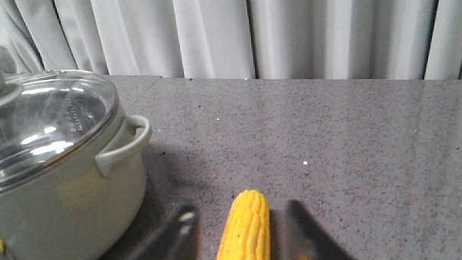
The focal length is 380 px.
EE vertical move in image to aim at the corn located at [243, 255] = down
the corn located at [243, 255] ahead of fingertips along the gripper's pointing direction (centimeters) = 16.3
